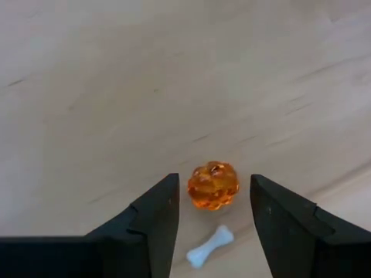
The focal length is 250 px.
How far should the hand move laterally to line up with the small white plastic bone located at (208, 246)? 2 mm left.
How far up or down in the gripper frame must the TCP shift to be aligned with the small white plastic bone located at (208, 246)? 39 mm down.
